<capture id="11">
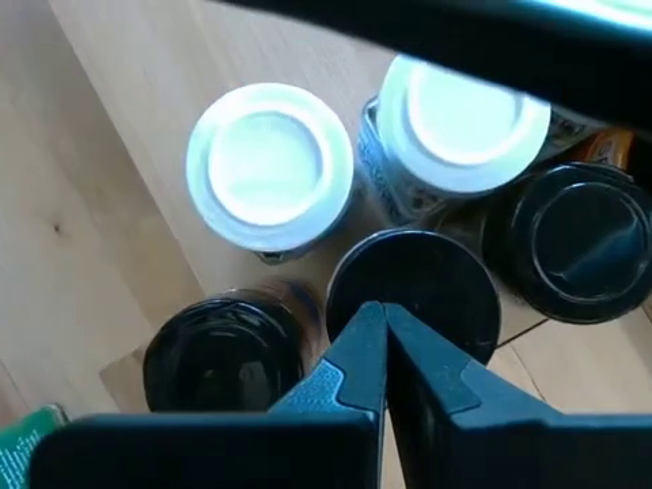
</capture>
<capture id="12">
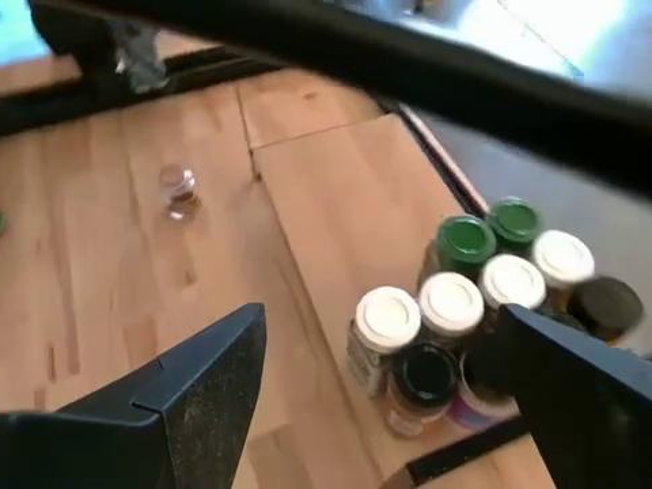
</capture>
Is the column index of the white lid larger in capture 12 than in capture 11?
Yes

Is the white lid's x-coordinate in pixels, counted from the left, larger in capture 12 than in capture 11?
Yes

